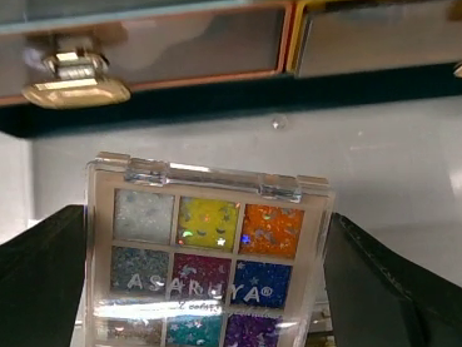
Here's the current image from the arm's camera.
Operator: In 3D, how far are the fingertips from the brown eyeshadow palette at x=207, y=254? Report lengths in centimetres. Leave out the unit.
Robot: 1.1
